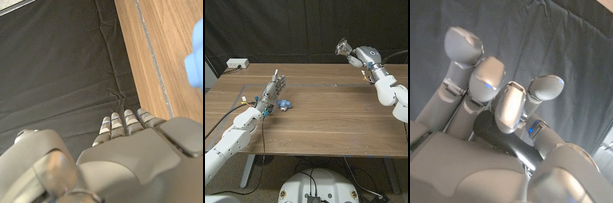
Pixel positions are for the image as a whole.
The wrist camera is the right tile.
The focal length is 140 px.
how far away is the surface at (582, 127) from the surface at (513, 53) 25.5 in.
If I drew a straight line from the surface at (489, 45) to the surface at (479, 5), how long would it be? 4.3 in.
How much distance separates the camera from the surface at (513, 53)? 21.3 in.
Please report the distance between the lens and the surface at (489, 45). 19.4 in.
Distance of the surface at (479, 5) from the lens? 17.0 in.
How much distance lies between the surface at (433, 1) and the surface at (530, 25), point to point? 12.3 in.
